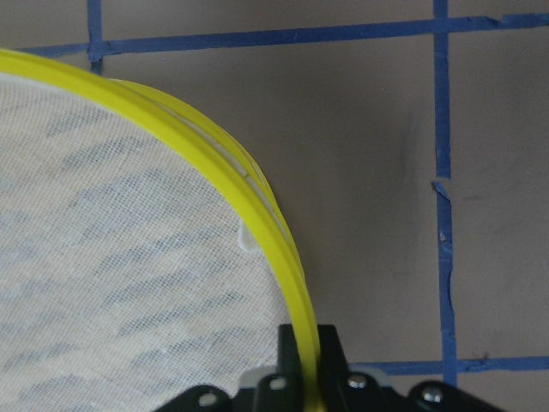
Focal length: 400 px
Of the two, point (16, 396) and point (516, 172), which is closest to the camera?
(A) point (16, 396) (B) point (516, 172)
(A)
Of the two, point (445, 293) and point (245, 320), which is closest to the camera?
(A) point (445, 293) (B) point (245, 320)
(B)
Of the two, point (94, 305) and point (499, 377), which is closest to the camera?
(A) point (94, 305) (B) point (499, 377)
(A)
